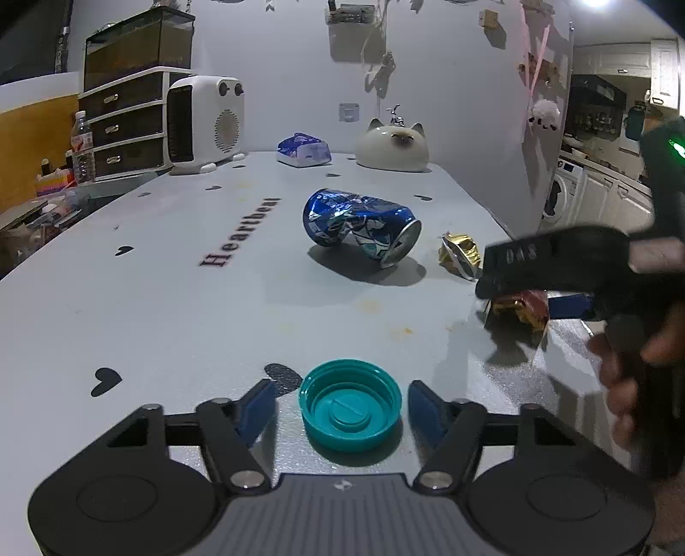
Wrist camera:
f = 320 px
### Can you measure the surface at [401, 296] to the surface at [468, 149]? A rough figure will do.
Roughly 779 millimetres in a straight line.

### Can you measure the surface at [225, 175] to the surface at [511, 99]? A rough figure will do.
Roughly 807 millimetres in a straight line.

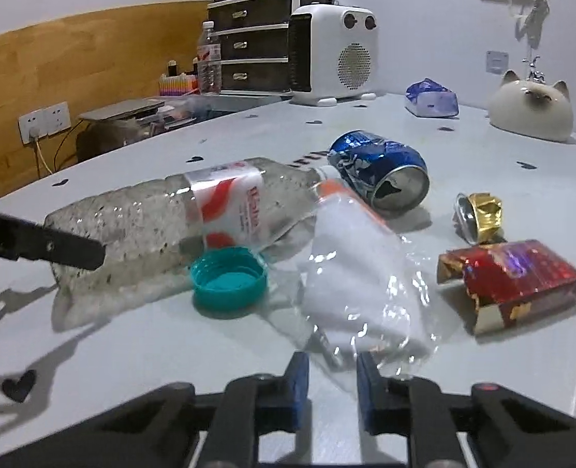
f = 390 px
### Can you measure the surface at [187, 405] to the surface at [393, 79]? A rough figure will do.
Roughly 1044 millimetres in a straight line.

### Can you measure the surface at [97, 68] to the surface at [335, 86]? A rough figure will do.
Roughly 780 millimetres in a straight line.

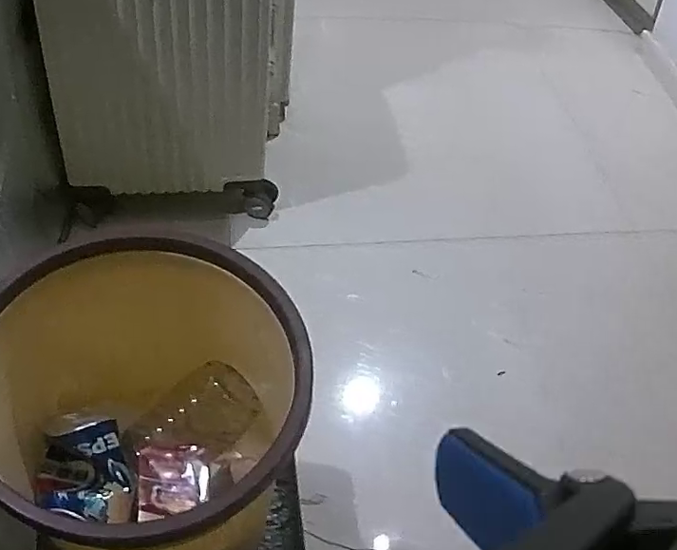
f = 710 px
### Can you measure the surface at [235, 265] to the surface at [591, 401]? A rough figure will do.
Roughly 764 millimetres in a straight line.

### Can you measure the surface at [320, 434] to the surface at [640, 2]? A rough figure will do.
Roughly 1547 millimetres in a straight line.

